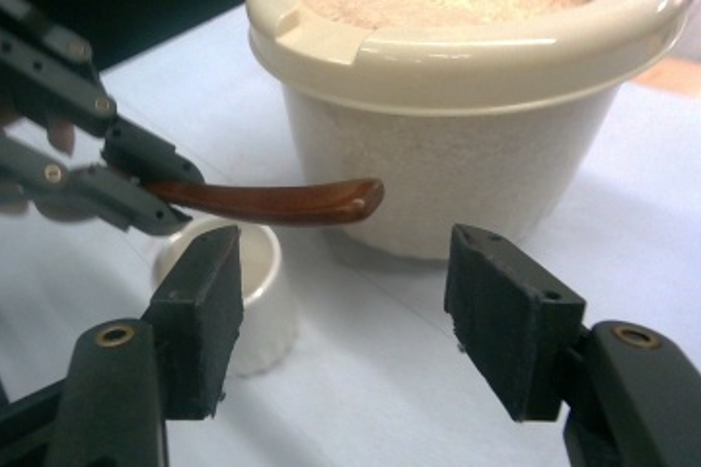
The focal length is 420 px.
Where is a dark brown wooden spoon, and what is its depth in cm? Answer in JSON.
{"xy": [333, 203], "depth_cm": 9.4}
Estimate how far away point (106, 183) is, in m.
0.146
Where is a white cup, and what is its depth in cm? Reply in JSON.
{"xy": [271, 316], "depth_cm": 20.3}
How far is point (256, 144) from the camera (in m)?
0.381
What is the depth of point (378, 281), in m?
0.267
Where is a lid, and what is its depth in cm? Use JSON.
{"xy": [501, 67], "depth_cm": 14.4}
